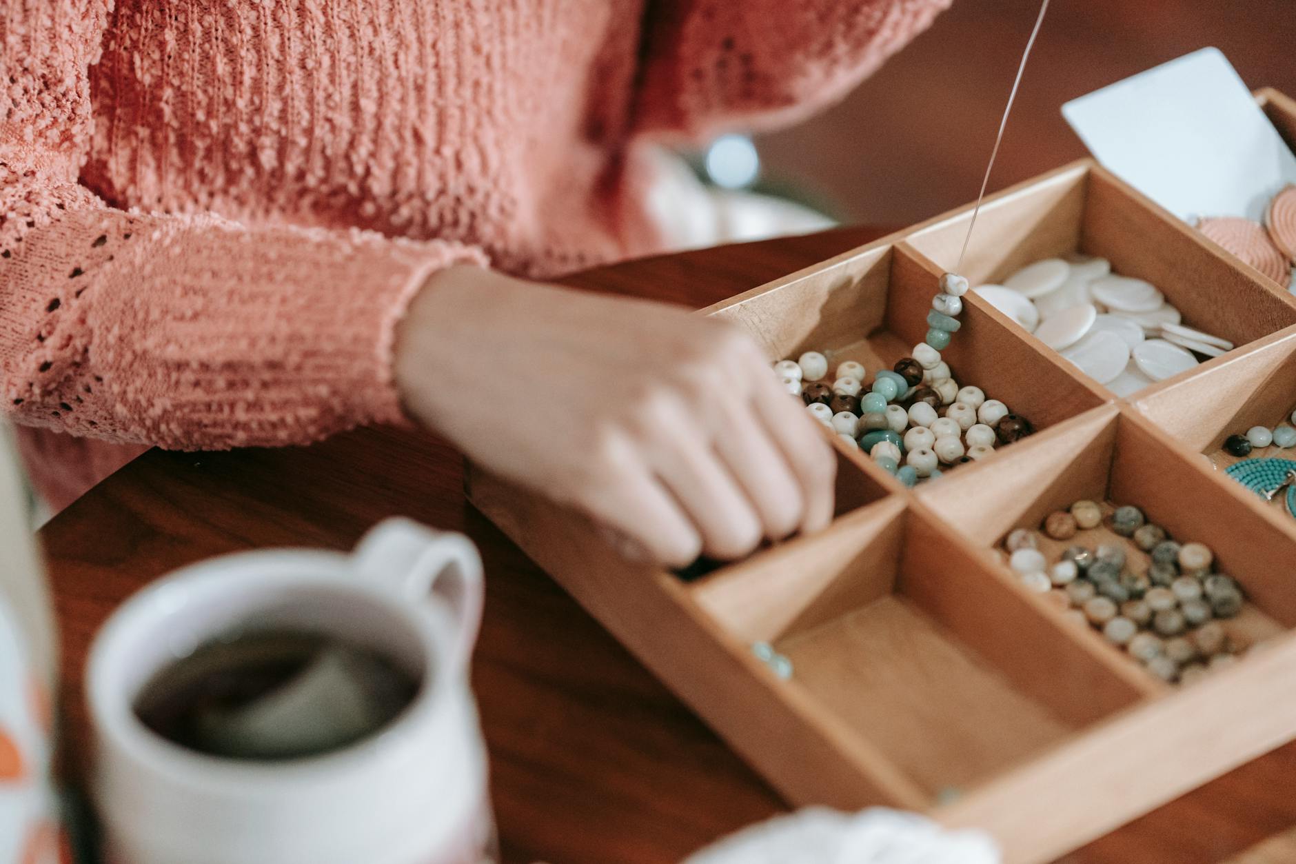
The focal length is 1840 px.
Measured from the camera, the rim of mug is 15 in away.
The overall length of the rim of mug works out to 3 in.
